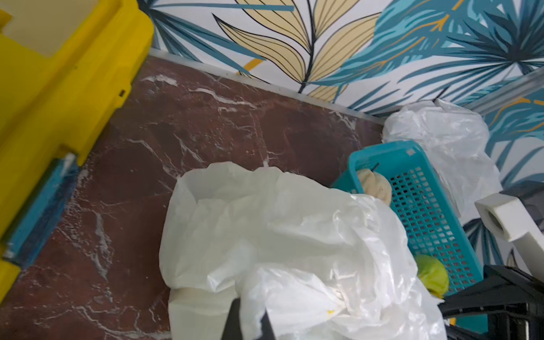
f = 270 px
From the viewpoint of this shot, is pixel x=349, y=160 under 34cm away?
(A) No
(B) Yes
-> A
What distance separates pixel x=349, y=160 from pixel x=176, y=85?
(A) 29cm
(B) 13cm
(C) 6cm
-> A
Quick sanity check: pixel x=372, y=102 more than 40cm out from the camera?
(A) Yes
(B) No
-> A
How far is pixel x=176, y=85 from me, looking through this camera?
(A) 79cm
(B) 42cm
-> B
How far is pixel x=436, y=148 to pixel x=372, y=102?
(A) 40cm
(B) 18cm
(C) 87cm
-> B
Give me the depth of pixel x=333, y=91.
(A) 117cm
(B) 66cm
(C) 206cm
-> B
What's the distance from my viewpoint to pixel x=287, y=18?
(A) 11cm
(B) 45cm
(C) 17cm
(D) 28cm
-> B
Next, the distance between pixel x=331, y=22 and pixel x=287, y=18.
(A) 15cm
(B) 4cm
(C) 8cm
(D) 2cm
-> C
